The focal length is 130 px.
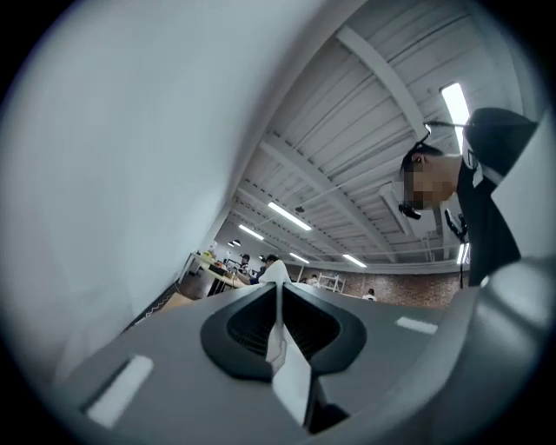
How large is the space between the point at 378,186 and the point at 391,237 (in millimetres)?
1982

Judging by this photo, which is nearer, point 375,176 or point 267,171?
point 375,176

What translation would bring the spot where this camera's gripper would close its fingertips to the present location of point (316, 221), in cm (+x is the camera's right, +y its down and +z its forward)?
(115.4, -3.8, 372.8)

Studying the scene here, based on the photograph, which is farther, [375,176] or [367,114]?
[375,176]

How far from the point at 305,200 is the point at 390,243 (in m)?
2.963

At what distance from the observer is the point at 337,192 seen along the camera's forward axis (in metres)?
2.405

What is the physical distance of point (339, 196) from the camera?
7.917ft

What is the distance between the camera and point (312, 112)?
147.4cm

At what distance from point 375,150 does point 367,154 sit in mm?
144

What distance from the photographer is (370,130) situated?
4.403 feet

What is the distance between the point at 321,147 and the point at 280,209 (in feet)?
4.920

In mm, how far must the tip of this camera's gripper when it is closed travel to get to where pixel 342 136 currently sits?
2170

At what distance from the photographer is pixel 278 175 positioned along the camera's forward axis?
9.389ft

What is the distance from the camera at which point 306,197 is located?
3168mm

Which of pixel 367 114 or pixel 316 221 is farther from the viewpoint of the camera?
pixel 316 221

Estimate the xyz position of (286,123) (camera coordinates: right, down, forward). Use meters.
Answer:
(0.129, -1.509, 1.765)

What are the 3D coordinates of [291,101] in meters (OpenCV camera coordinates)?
(0.186, -1.644, 1.425)

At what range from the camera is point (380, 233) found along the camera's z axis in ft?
9.945

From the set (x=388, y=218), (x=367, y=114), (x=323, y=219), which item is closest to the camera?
(x=367, y=114)

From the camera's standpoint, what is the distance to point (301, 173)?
2.128 metres

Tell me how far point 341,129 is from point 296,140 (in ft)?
2.414

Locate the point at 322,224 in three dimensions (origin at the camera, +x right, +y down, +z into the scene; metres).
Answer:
(1.372, 0.122, 3.889)

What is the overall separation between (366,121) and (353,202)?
168.5cm

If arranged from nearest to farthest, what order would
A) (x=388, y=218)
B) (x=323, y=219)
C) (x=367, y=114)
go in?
(x=367, y=114)
(x=388, y=218)
(x=323, y=219)

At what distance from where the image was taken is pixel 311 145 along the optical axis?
6.359 ft
